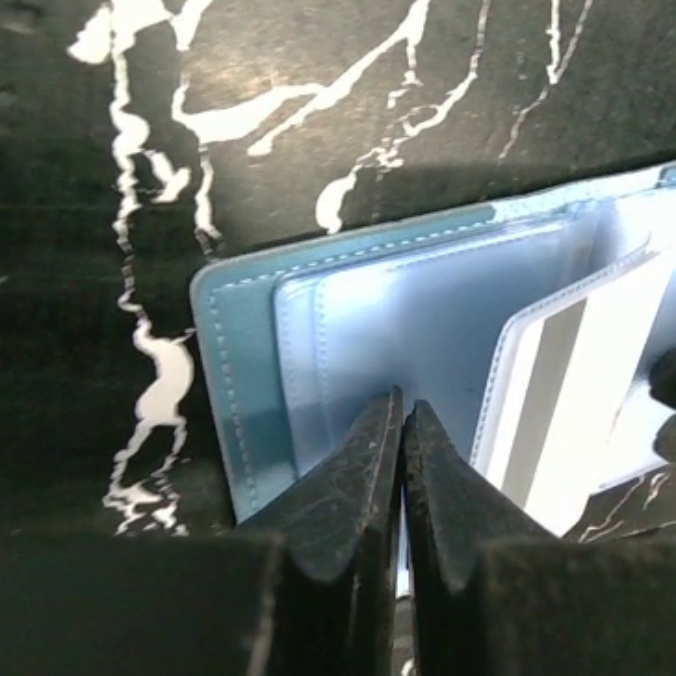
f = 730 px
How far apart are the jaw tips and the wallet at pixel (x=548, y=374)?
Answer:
3.1 centimetres
